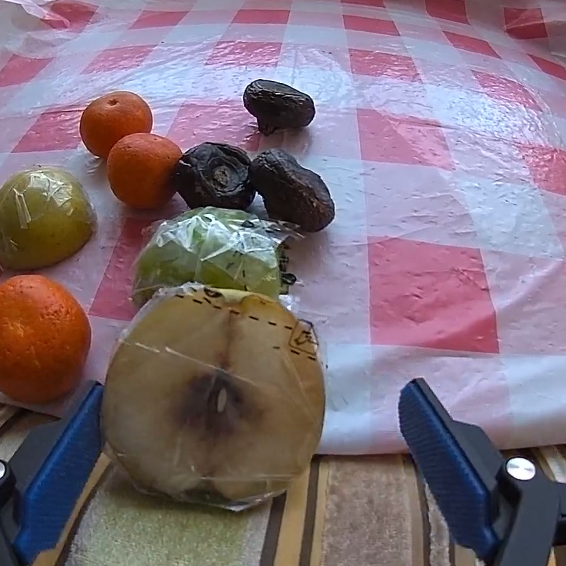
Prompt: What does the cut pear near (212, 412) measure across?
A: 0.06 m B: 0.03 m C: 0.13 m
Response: A

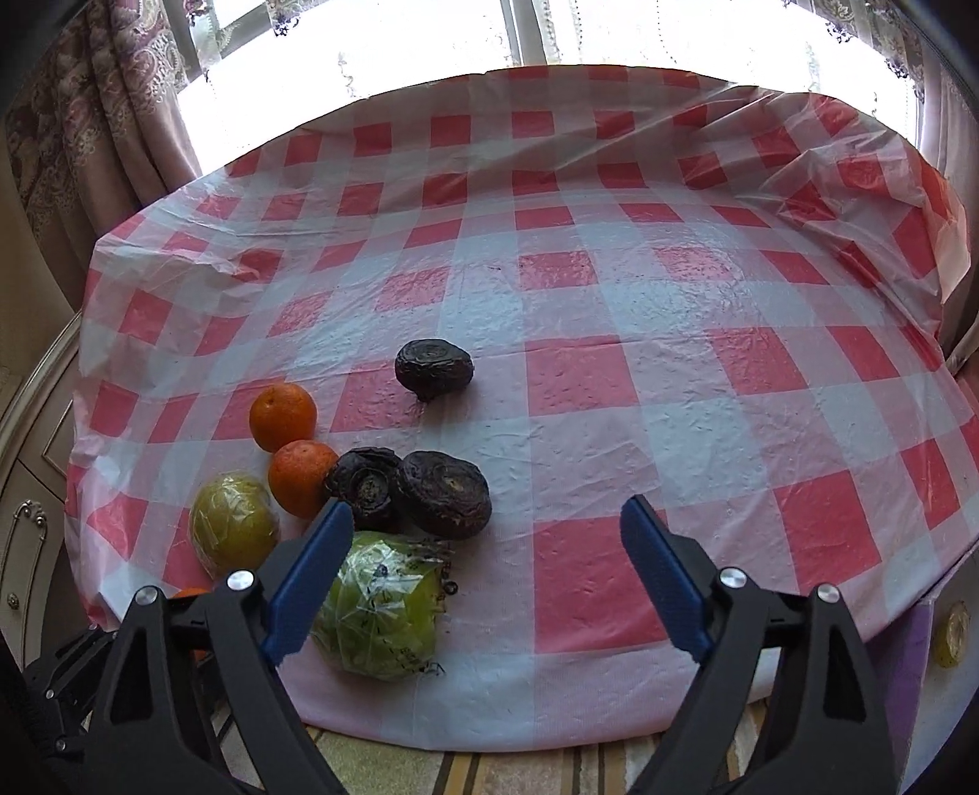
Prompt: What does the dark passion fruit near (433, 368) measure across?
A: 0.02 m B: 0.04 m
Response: B

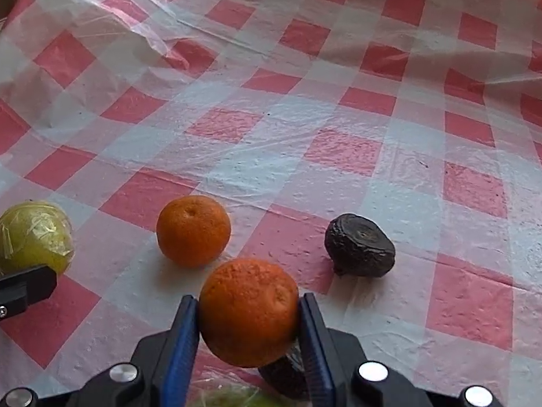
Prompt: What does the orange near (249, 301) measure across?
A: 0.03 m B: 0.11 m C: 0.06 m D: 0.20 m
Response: A

